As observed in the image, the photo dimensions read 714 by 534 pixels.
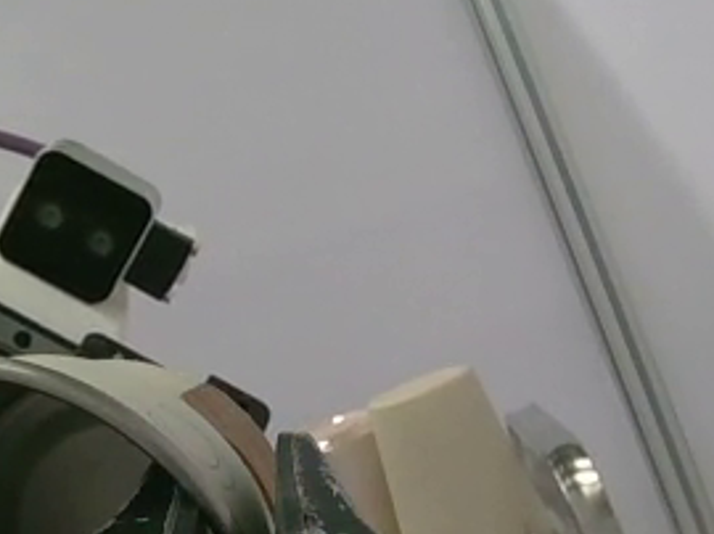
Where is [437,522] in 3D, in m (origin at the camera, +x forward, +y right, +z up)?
(0.534, 0.041, -0.132)

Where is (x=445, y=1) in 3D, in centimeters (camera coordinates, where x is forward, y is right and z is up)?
(94.7, 7.7, 23.7)

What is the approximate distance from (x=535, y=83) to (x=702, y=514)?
41.0 centimetres

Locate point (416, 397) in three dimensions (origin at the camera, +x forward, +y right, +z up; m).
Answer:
(0.540, 0.030, -0.068)

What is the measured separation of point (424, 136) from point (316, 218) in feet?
0.407

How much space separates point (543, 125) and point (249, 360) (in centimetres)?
33.3

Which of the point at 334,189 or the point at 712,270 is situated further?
the point at 334,189

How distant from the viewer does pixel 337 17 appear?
919 mm

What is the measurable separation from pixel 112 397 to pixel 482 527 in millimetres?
434

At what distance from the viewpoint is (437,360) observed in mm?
909

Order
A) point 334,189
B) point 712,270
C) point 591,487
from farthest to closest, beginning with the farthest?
point 334,189 → point 712,270 → point 591,487

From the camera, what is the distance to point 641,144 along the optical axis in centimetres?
84.3

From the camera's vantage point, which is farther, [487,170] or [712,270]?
[487,170]

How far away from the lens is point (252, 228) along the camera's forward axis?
87.8 cm

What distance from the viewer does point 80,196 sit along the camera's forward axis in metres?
0.322

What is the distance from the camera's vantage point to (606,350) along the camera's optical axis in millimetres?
950

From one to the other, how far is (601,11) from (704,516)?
1.472ft

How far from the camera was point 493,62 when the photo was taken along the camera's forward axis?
0.949 metres

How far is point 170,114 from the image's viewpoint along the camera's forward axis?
0.871 m

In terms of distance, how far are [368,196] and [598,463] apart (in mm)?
316

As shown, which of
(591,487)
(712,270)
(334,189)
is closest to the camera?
(591,487)

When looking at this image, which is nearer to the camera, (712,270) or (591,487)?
(591,487)

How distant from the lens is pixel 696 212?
81.3 cm
